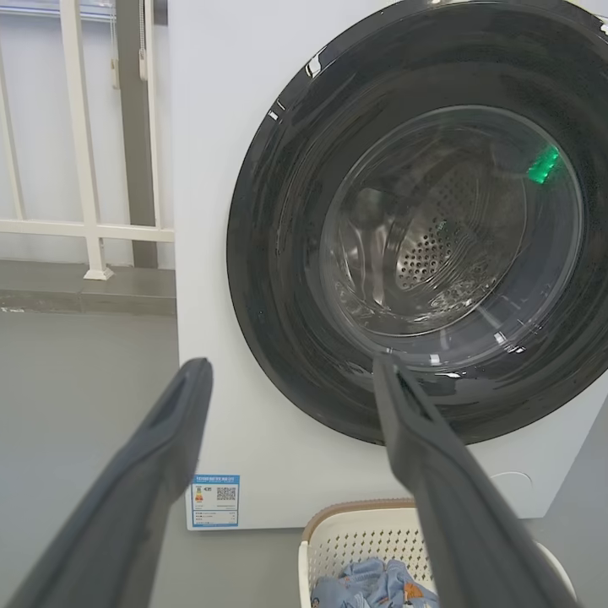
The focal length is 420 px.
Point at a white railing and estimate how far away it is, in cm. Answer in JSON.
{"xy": [89, 229], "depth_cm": 110.2}
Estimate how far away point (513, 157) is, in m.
0.423
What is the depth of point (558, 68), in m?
0.359
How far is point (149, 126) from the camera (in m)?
1.041
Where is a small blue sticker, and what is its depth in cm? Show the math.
Location: (214, 491)
Endpoints: (190, 501), (238, 501)
Size in the image = 238 - 190 = 48 px
Real size ≈ 6.3 cm
Depth = focal length · real size / size in the image = 420 · 6.3 / 48 = 55.1 cm
